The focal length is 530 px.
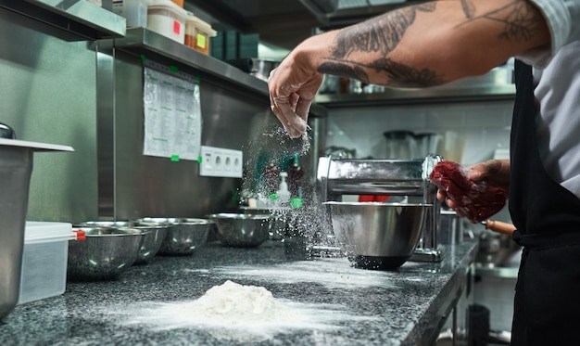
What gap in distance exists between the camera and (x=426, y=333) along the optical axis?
101 centimetres

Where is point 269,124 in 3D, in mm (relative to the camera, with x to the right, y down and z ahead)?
(-84, -195, 2137)

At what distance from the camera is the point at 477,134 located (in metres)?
3.73

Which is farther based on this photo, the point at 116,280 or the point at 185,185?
the point at 185,185

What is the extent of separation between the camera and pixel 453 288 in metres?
1.54

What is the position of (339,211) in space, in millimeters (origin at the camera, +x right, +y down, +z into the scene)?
(141, 111, 1502)

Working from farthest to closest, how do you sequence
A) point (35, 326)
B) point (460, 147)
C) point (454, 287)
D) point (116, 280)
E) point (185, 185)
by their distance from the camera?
point (460, 147), point (185, 185), point (454, 287), point (116, 280), point (35, 326)

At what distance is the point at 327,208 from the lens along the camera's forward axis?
1.74 meters

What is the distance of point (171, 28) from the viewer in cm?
184

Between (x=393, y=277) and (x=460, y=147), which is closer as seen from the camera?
(x=393, y=277)

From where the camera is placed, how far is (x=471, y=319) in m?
3.26

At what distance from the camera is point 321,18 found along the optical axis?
9.83ft

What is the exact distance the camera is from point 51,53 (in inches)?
62.3

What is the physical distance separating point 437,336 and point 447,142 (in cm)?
261

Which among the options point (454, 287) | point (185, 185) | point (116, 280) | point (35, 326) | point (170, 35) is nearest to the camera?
point (35, 326)

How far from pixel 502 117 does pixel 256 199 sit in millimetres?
2197

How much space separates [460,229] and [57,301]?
2038 mm

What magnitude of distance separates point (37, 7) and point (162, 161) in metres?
0.76

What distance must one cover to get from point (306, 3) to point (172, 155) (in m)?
1.16

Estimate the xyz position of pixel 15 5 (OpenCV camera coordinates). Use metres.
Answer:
(-0.75, -0.46, 1.45)

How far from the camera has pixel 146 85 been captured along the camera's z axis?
1.99 metres

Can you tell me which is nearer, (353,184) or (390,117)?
(353,184)

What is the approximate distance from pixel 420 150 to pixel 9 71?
2854 millimetres
